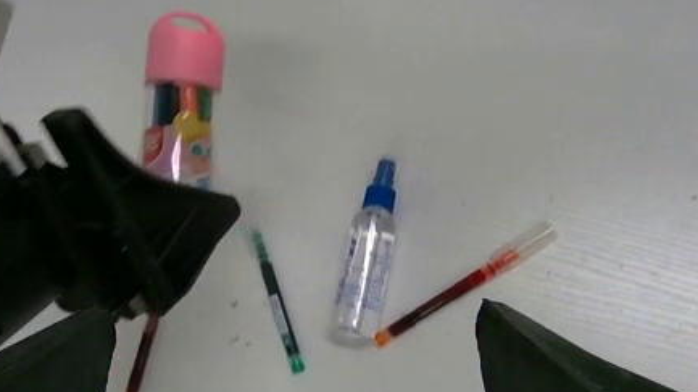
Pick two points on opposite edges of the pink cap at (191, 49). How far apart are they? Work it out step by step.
Physical size ≈ 4.0 cm
Opposite edges: (149, 45), (223, 53)
Apparent size = sqrt((223 - 149)^2 + (53 - 45)^2) = 74 px
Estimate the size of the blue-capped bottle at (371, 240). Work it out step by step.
Physical size ≈ 13.3 cm
Opposite edges: (352, 342), (387, 158)
Apparent size = sqrt((387 - 352)^2 + (342 - 158)^2) = 187 px
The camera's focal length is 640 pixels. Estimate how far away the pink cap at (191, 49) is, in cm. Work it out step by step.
Distance from the camera = focal length * physical size / apparent size = 640 * 4.0 / 74 = 34.6 cm
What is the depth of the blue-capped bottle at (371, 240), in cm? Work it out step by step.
Distance from the camera = focal length * physical size / apparent size = 640 * 13.3 / 187 = 45.5 cm
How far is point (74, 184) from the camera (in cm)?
26.4
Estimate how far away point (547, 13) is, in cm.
47.6
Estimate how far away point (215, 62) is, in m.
0.356
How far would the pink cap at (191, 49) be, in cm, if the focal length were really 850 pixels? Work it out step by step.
Distance from the camera = focal length * physical size / apparent size = 850 * 4.0 / 74 = 45.9 cm
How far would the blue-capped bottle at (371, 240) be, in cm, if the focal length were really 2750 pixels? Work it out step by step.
Distance from the camera = focal length * physical size / apparent size = 2750 * 13.3 / 187 = 195.6 cm
